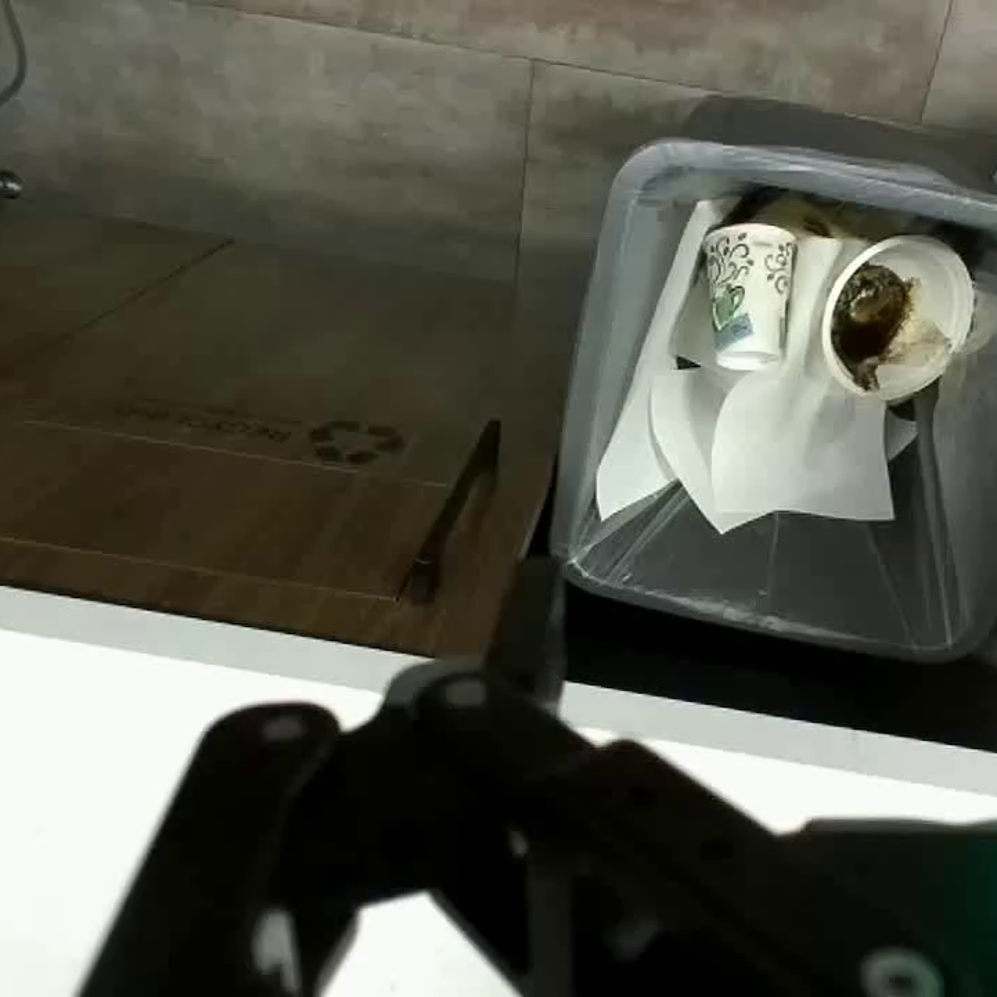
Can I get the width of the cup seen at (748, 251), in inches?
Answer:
2.6 in
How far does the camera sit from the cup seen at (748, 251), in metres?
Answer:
0.822 m
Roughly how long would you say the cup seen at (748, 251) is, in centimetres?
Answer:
12.3 cm
